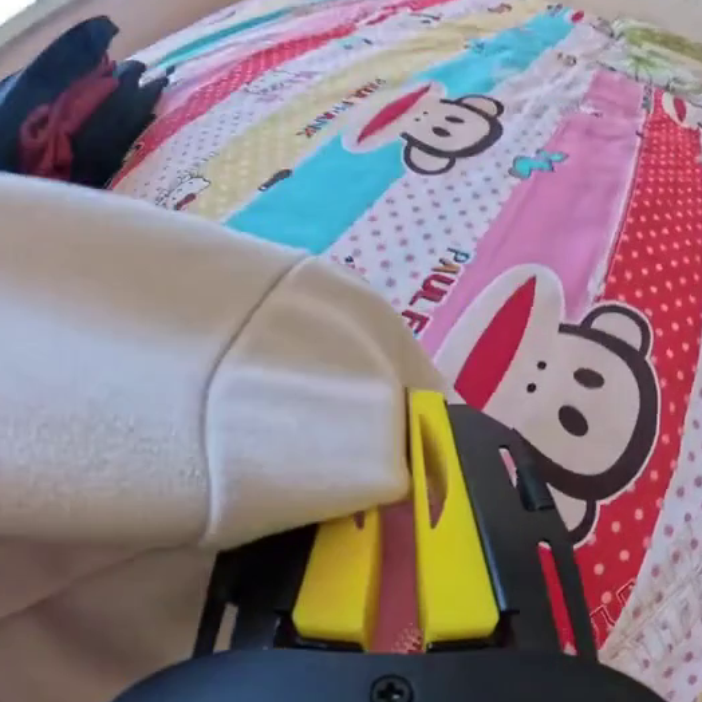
(1) Tell me how far into the scene the surface at (548, 109) sits, measured from the camera.
(A) 15.7 inches (B) 30.6 inches
Solution: A
(2) Work out how far the surface at (260, 679) is from the surface at (611, 523).
(A) 8.8 inches (B) 4.8 inches
Solution: A
(3) What is the depth value of the surface at (499, 620)?
(A) 2.0 inches (B) 4.3 inches
Solution: A
(4) Check: the surface at (476, 377) nearer than 19 inches to camera?
(A) No (B) Yes
Solution: B
